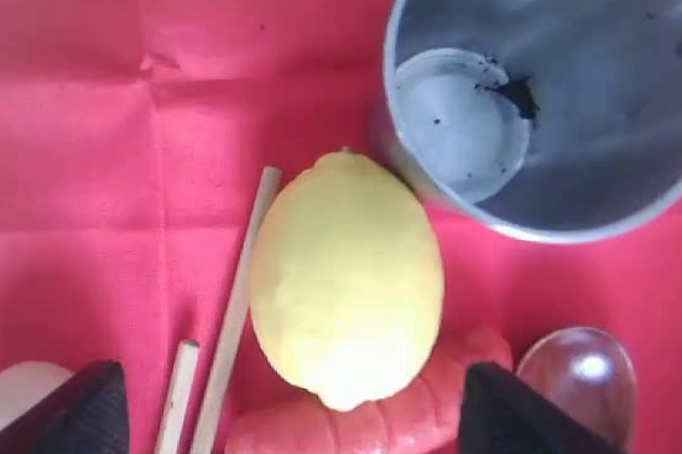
jaw tips to the yellow lemon forward along the gripper's pointing direction = 43 mm.
finger alignment to the steel cup = Right: 81 mm, then up: 45 mm.
the egg side-to-side offset from the fingertips = Left: 84 mm.
the red cloth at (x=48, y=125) separation from fingertips = 135 mm.
remaining gripper advance to the spoon = 75 mm.
